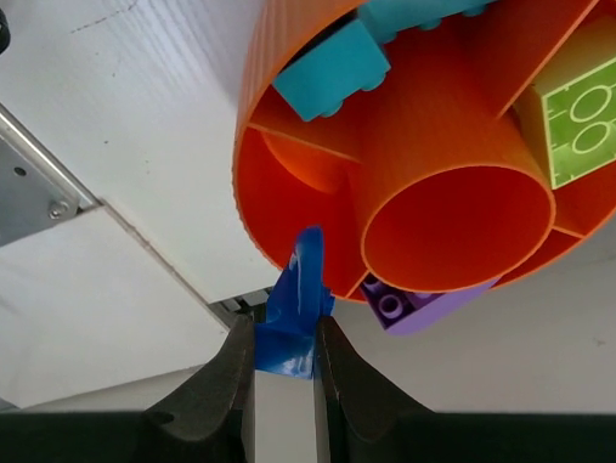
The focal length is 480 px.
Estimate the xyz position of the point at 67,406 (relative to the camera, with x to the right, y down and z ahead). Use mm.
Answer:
(-245, 178, 469)

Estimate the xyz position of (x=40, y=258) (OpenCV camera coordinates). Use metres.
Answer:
(-0.183, 0.018, 0.320)

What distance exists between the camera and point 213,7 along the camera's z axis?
0.215 metres

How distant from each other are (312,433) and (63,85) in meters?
0.287

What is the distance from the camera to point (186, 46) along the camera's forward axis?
0.743 ft

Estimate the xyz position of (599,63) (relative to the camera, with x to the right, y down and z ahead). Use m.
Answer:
(0.085, -0.049, 0.143)

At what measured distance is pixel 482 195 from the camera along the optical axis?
0.614 ft

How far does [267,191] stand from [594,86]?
12.6 centimetres

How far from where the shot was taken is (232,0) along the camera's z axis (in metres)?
0.213

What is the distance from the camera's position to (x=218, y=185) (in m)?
0.290

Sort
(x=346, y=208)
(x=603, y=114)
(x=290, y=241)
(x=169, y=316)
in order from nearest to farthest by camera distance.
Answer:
(x=603, y=114) < (x=290, y=241) < (x=346, y=208) < (x=169, y=316)

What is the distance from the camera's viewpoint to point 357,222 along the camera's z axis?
0.161 metres

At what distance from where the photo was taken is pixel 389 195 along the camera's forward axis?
0.468 ft

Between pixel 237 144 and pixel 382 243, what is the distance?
0.062 m

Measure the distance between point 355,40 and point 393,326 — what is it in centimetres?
11.6

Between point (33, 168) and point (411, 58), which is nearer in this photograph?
point (411, 58)

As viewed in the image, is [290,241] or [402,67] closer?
[402,67]

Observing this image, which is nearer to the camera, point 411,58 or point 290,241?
point 411,58

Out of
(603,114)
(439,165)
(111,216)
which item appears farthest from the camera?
(111,216)

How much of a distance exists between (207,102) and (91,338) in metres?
0.251

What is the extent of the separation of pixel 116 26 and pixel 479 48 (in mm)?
157

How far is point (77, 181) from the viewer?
0.282 metres

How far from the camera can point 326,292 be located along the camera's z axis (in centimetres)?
15.6
